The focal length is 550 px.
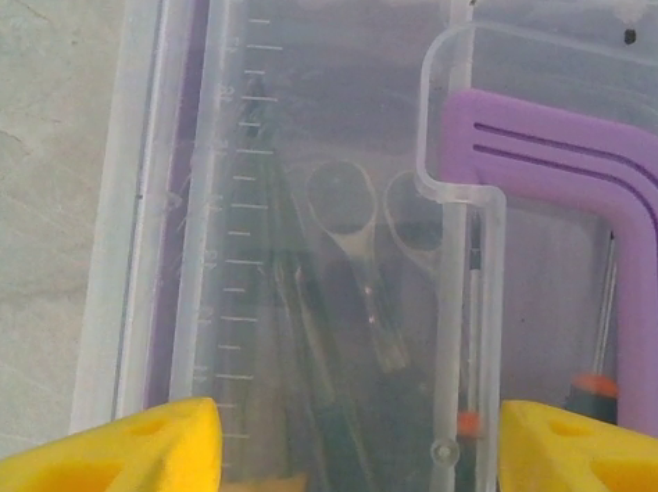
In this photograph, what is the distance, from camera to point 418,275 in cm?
21.2

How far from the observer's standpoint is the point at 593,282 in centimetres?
21.1

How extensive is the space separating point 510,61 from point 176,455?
0.199 meters

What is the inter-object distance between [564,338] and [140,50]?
0.205 m

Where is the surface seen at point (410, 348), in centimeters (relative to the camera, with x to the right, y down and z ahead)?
(3.2, 4.0, 21.1)

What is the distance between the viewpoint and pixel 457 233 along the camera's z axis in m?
0.213

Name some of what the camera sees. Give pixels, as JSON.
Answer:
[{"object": "clear lid", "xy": [333, 169]}, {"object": "purple handle", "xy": [639, 211]}]

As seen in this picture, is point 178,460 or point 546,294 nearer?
point 178,460

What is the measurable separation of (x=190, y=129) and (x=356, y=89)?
68 mm

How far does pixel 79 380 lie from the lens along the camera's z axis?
0.214m

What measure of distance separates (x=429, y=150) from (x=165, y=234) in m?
0.109

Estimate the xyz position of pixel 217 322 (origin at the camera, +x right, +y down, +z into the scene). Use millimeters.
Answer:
(-43, 29, 212)

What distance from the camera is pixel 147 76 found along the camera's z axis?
22.0 cm

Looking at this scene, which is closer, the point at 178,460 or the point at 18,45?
the point at 178,460

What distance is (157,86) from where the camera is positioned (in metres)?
0.219

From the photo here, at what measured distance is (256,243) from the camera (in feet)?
0.699

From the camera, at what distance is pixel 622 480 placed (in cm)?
7.0
